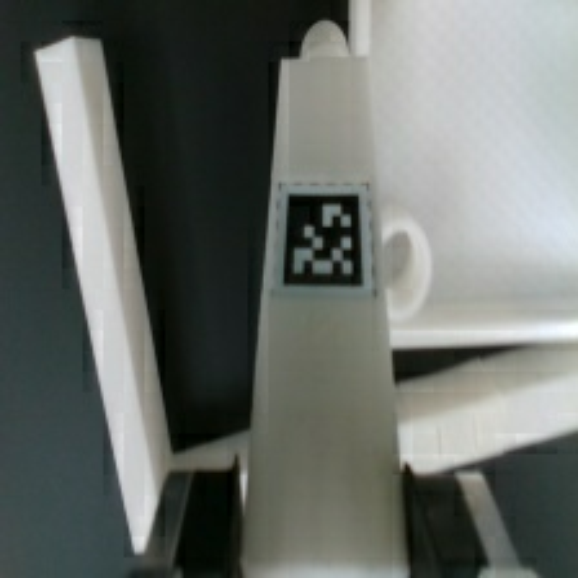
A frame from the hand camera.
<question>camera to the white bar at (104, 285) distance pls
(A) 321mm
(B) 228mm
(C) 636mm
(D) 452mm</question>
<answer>B</answer>
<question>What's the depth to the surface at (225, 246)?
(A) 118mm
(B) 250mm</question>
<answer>B</answer>
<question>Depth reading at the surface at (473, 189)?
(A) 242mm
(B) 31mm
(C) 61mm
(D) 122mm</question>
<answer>A</answer>
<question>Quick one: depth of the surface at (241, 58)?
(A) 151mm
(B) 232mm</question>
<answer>B</answer>
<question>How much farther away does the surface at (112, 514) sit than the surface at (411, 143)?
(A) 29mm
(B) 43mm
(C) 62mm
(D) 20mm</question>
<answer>B</answer>
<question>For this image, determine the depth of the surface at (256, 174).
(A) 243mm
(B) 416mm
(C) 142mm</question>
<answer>A</answer>
